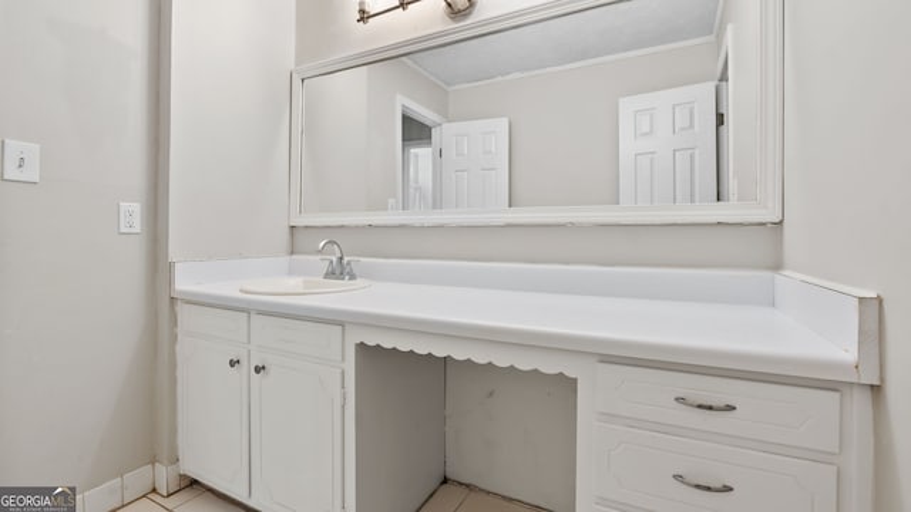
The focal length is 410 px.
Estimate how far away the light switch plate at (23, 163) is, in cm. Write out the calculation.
Endpoints: (21, 140), (21, 182)
Physical size ~ 12.0 cm
Size in the image = 182 - 140 = 42 px
Depth = focal length * physical size / size in the image = 410 * 12.0 / 42 = 117.1 cm
